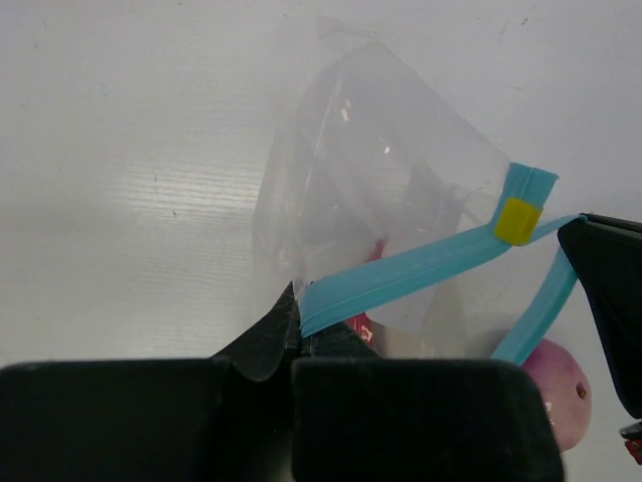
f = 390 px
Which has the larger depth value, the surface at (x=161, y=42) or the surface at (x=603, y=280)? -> the surface at (x=161, y=42)
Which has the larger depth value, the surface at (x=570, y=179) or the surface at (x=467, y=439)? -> the surface at (x=570, y=179)
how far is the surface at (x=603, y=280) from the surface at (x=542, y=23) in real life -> 23.9 cm
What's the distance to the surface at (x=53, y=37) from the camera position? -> 28.2 cm
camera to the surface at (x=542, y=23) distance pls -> 29.8 cm
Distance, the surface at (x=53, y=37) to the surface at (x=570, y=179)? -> 40.3 cm
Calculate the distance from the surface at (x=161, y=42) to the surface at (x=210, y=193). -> 11.5 cm
